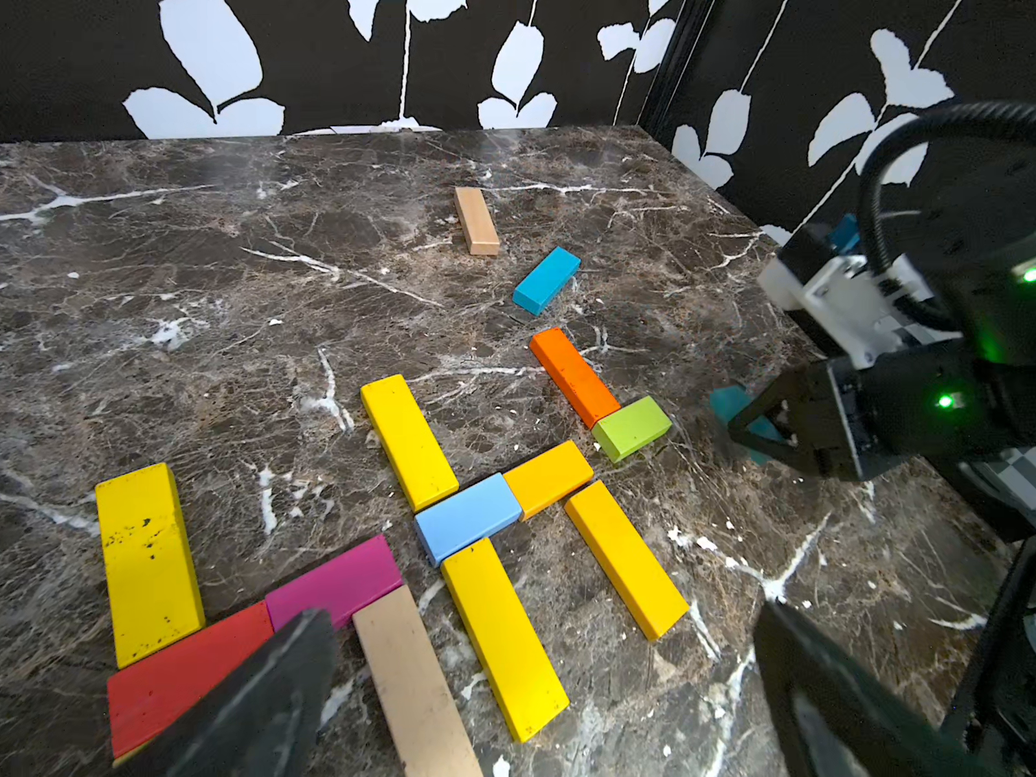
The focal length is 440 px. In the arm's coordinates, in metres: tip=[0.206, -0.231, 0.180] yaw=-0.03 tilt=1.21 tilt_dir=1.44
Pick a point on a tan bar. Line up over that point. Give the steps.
Tan bar: pixel (417, 702)
Where the gripper would land: (454, 714)
Offset right in the image ≈ -0.018 m
Offset up in the image ≈ 0.004 m
Image right, in the arm's axes = (cos(yaw), sin(yaw)) = (cos(-0.03), sin(-0.03)) = (1.000, -0.030)
Image up, in the arm's axes = (-sin(yaw), cos(yaw)) = (0.030, 1.000)
Move = offset right × image right + offset up × image up = -0.018 × (1.000, -0.030) + 0.004 × (0.030, 1.000) = (-0.018, 0.005) m
Goal = tip + move = (0.206, -0.231) + (-0.018, 0.005) = (0.188, -0.226) m
Length of the move = √((-0.018)² + 0.005²) = 0.019 m
Lined up before the move (within 0.02 m)? 0.019 < 0.02, so yes
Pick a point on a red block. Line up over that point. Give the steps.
Red block: pixel (158, 686)
Where the gripper would land: (454, 714)
Offset right in the image ≈ -0.127 m
Offset up in the image ≈ 0.005 m
Image right, in the arm's axes = (cos(yaw), sin(yaw)) = (cos(-0.03), sin(-0.03)) = (1.000, -0.030)
Image up, in the arm's axes = (-sin(yaw), cos(yaw)) = (0.030, 1.000)
Move = offset right × image right + offset up × image up = -0.127 × (1.000, -0.030) + 0.005 × (0.030, 1.000) = (-0.127, 0.009) m
Goal = tip + move = (0.206, -0.231) + (-0.127, 0.009) = (0.079, -0.222) m
Length of the move = √((-0.127)² + 0.009²) = 0.127 m
Lined up before the move (within 0.02 m)? 0.127 ≥ 0.02, so no
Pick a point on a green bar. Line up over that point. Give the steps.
Green bar: pixel (633, 425)
Where the gripper would land: (454, 714)
Offset right in the image ≈ 0.116 m
Offset up in the image ≈ 0.177 m
Image right, in the arm's axes = (cos(yaw), sin(yaw)) = (cos(-0.03), sin(-0.03)) = (1.000, -0.030)
Image up, in the arm's axes = (-sin(yaw), cos(yaw)) = (0.030, 1.000)
Move = offset right × image right + offset up × image up = 0.116 × (1.000, -0.030) + 0.177 × (0.030, 1.000) = (0.121, 0.174) m
Goal = tip + move = (0.206, -0.231) + (0.121, 0.174) = (0.327, -0.057) m
Length of the move = √(0.121² + 0.174²) = 0.212 m
Lined up before the move (within 0.02 m)? 0.212 ≥ 0.02, so no
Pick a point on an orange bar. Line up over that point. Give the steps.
Orange bar: pixel (590, 397)
Where the gripper would land: (454, 714)
Offset right in the image ≈ 0.082 m
Offset up in the image ≈ 0.195 m
Image right, in the arm's axes = (cos(yaw), sin(yaw)) = (cos(-0.03), sin(-0.03)) = (1.000, -0.030)
Image up, in the arm's axes = (-sin(yaw), cos(yaw)) = (0.030, 1.000)
Move = offset right × image right + offset up × image up = 0.082 × (1.000, -0.030) + 0.195 × (0.030, 1.000) = (0.088, 0.193) m
Goal = tip + move = (0.206, -0.231) + (0.088, 0.193) = (0.294, -0.038) m
Length of the move = √(0.088² + 0.193²) = 0.212 m
Lined up before the move (within 0.02 m)? 0.212 ≥ 0.02, so no
